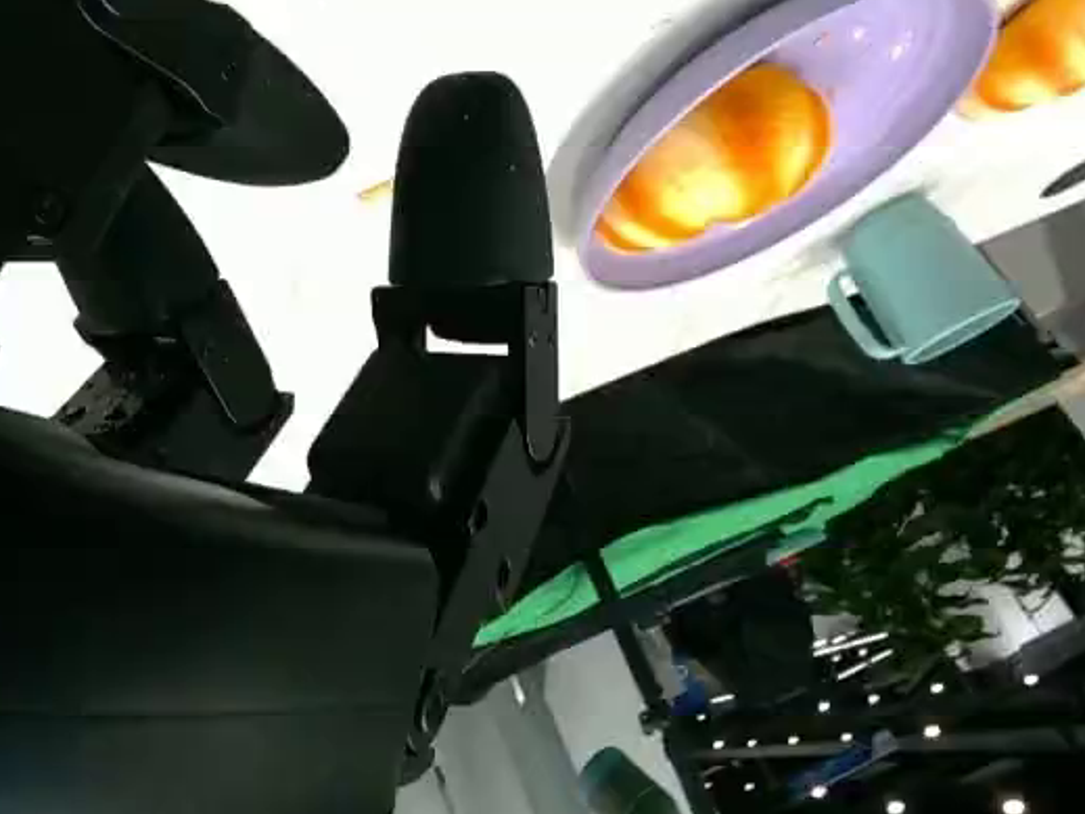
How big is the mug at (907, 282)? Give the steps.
True span ≈ 11.0 cm
Edges: (859, 222), (958, 347)
Apparent span = √((958 - 859)² + (347 - 222)²) = 159 px
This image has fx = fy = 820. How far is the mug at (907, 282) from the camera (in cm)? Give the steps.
Depth = focal length × true span / apparent span = 820 × 11.0 / 159 = 56.7 cm
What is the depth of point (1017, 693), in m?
4.398
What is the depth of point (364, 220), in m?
0.316
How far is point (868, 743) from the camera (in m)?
4.863
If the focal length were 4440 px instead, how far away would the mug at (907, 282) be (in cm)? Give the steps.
Depth = focal length × true span / apparent span = 4440 × 11.0 / 159 = 307.2 cm
